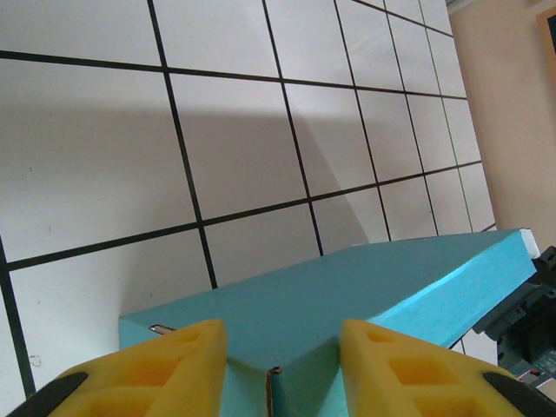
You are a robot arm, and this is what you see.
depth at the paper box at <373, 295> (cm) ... 13.3
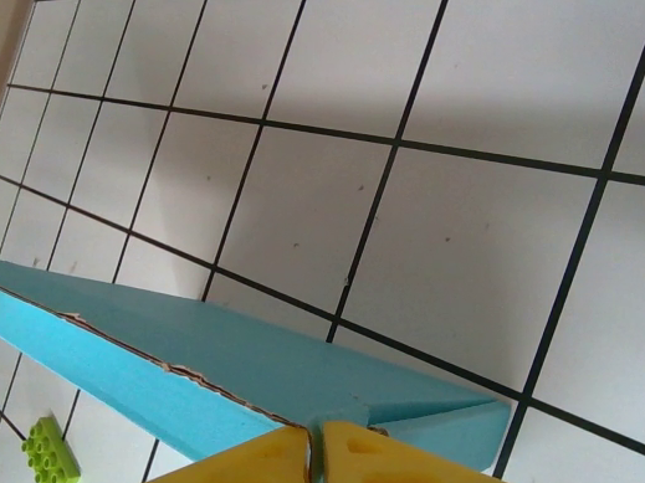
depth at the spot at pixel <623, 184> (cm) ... 20.6
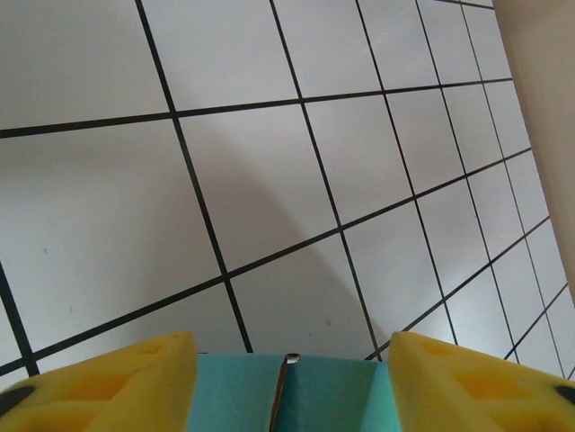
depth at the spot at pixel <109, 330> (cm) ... 17.4
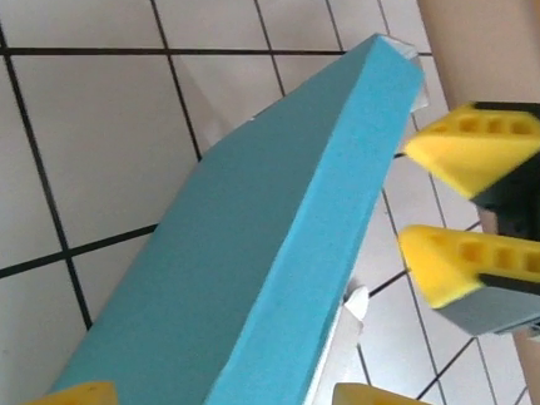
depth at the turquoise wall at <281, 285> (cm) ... 13.7
